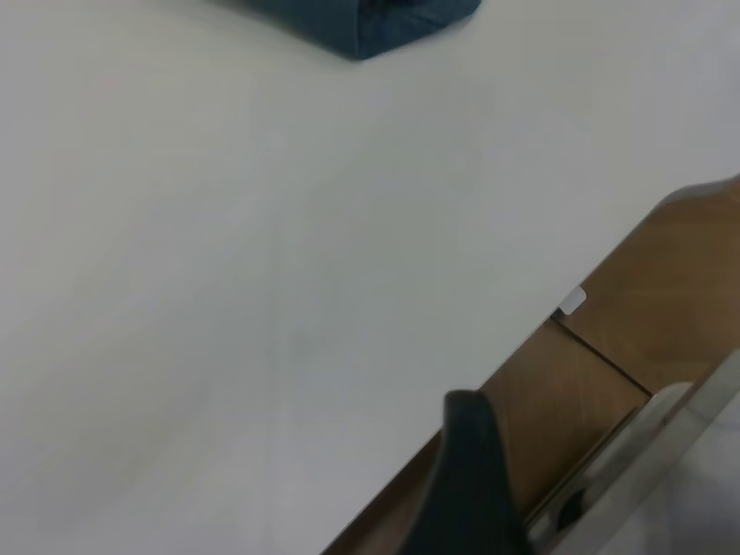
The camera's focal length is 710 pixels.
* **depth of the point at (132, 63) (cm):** 46.9
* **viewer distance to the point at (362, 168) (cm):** 45.1
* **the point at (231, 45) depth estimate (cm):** 47.9
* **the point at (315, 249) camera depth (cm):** 42.8
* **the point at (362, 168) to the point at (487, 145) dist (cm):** 8.5
